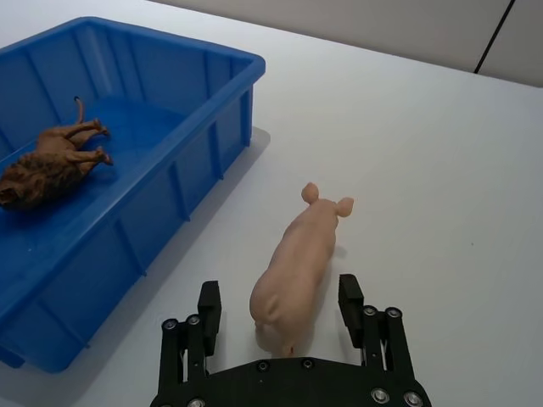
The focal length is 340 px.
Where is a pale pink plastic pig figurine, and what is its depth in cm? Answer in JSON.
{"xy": [298, 264], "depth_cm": 15.6}
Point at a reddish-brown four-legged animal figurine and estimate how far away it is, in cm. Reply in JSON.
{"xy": [51, 162], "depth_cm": 21.6}
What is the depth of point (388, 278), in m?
0.21
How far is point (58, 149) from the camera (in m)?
0.23
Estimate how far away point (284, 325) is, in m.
0.14
